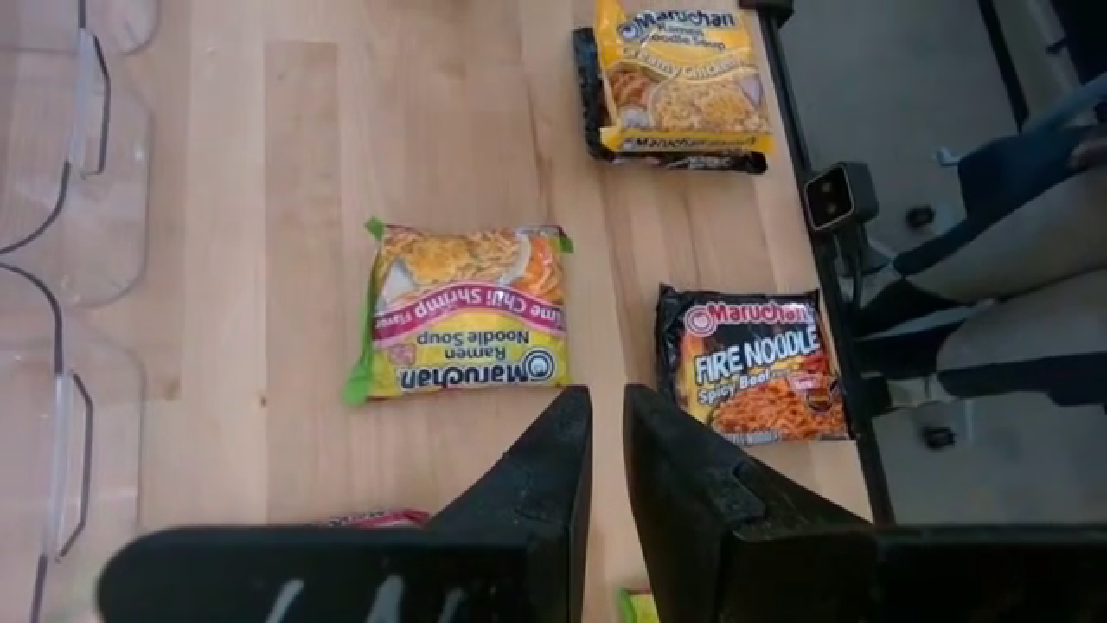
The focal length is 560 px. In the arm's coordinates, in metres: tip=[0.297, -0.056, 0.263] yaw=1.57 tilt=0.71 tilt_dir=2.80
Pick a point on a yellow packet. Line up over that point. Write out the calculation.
Yellow packet: at (678, 59)
Going straight down, the gripper lands at: (462, 471)
Gap right in the picture ~ 0.130 m
Gap up in the picture ~ 0.278 m
Picture right, in the arm's axes = (cos(yaw), sin(yaw)) = (cos(1.57), sin(1.57)) = (0.001, 1.000)
Picture up, in the arm's axes = (-sin(yaw), cos(yaw)) = (-1.000, 0.001)
Move = gap right * picture right + gap up * picture up = 0.130 * (0.001, 1.000) + 0.278 * (-1.000, 0.001) = (-0.278, 0.130) m
Target = tip + move = (0.297, -0.056) + (-0.278, 0.130) = (0.019, 0.074) m
Distance to move = sqrt((-0.278)**2 + 0.130**2) = 0.307 m
Lined up to begin with (within 0.02 m)? 0.307 >= 0.02, so no
